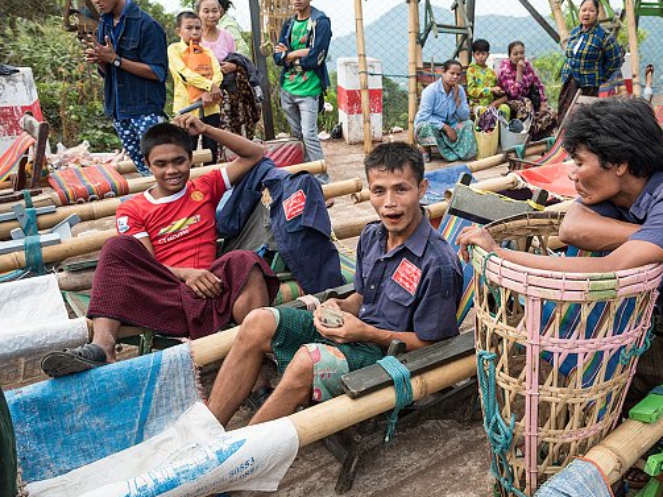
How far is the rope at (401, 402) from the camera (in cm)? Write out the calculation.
Opposite edges: (383, 357), (391, 440)
Physical size ≈ 27.3 cm
Size in pixels = √((391 − 383)² + (440 − 357)²) = 83 px
Focal length ≈ 610 px
Distance = focal length × physical size ÷ size in pixels = 610 × 27.3 ÷ 83 = 200.6 cm
